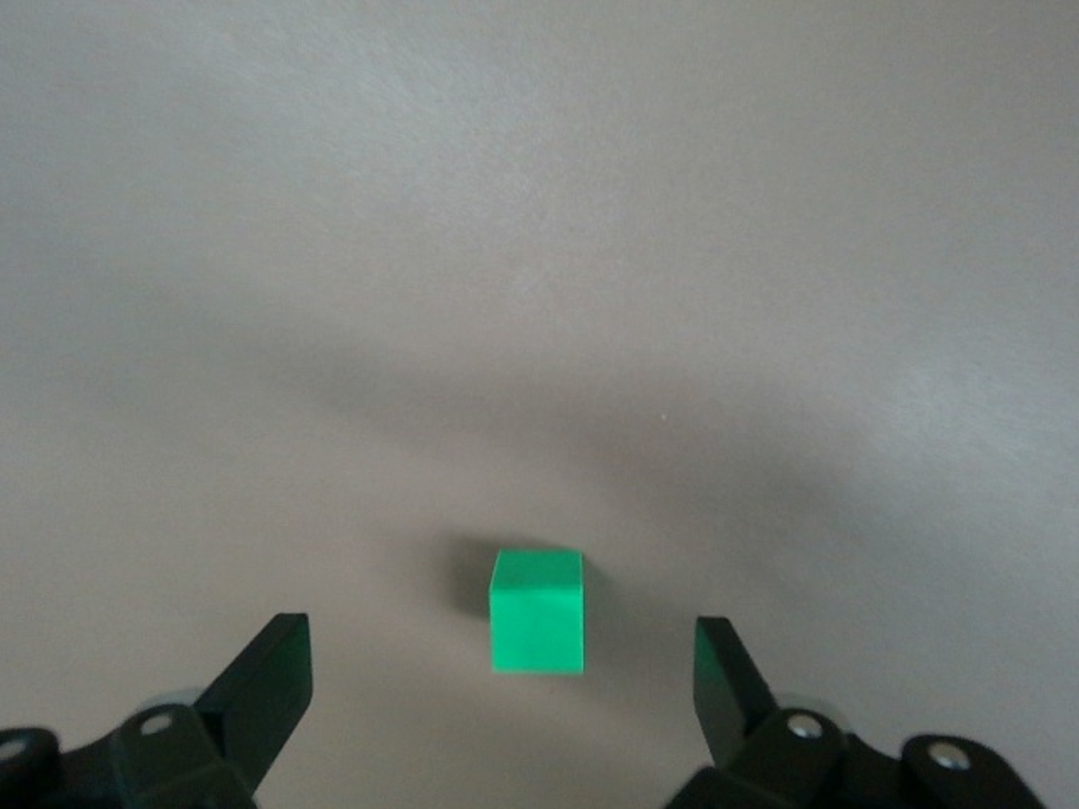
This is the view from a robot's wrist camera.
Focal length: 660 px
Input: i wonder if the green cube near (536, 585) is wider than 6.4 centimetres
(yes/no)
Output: no
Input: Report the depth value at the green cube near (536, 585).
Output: 22.4 centimetres
